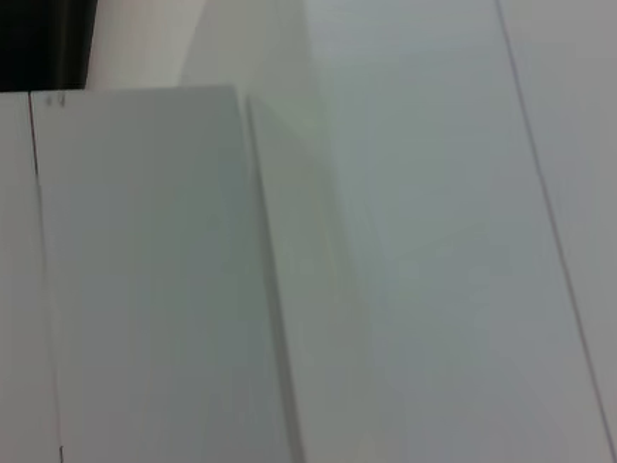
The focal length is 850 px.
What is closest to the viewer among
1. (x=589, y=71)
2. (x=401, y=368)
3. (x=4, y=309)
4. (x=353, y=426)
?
(x=589, y=71)

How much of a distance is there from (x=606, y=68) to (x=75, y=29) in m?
3.228

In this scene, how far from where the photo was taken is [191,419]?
137.9 centimetres

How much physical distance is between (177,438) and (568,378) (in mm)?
832

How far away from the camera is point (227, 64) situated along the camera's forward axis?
1.543 metres

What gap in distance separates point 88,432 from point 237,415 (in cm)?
23.4

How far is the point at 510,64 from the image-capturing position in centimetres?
72.0

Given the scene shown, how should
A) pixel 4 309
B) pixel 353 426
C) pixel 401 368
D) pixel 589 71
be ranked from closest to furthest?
1. pixel 589 71
2. pixel 401 368
3. pixel 353 426
4. pixel 4 309

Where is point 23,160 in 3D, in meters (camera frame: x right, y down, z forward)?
(-0.485, -0.120, 1.476)

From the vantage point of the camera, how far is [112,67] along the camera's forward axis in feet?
9.266

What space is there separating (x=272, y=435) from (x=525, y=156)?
816 millimetres

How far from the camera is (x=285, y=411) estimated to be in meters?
1.389

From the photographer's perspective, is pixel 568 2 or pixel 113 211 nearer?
pixel 568 2

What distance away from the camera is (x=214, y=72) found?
64.19 inches

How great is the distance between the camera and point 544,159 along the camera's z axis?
68.7 centimetres

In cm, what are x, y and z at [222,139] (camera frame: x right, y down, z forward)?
(-15.2, -16.4, 152.8)

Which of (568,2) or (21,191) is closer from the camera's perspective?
(568,2)

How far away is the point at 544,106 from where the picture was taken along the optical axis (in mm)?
682

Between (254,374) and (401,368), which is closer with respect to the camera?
(401,368)

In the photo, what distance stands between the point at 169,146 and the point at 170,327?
0.324 meters

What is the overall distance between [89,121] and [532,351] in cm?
102.1

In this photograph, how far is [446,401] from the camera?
862 millimetres

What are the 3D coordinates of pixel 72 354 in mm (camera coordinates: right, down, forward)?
(-380, 199, 1389)
